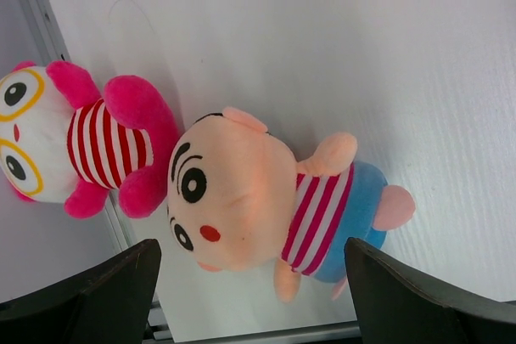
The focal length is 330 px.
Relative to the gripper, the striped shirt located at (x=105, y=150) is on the left.
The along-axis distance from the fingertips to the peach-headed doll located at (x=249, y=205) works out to 51 mm.
